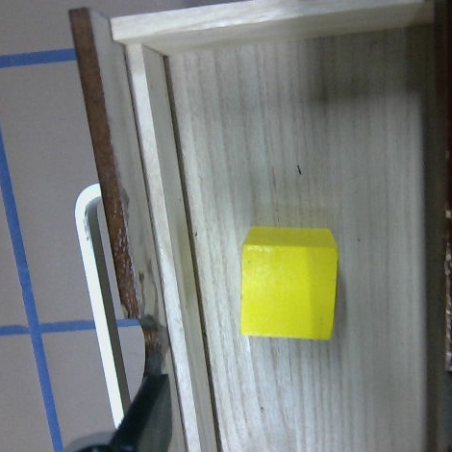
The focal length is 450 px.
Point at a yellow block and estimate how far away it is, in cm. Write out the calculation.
Position in the image: (288, 278)
Edge pixels: (241, 280), (334, 284)
Span in pixels = sqrt((334 - 241)^2 + (284 - 280)^2) = 93 px
Physical span ≈ 4.9 cm
Distance = focal length * physical span / span in pixels = 450 * 4.9 / 93 = 23.7 cm
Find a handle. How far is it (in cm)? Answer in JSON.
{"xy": [86, 211], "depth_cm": 24.1}
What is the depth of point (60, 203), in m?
0.407
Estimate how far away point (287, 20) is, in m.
0.202
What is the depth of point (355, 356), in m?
0.292
